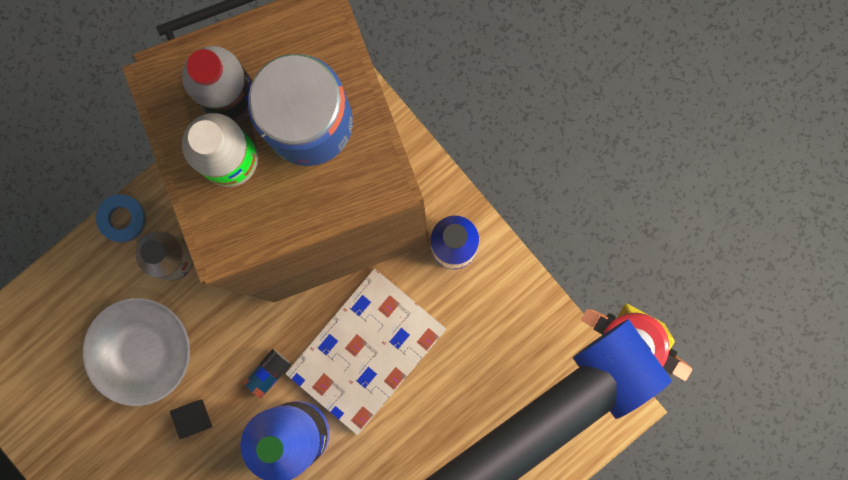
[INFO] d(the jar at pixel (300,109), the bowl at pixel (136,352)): 0.79m
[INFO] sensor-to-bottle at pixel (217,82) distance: 1.28m
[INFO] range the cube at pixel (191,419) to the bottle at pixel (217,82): 0.75m
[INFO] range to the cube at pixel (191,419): 1.91m
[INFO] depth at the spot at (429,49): 2.69m
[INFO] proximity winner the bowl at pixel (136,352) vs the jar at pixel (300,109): The jar
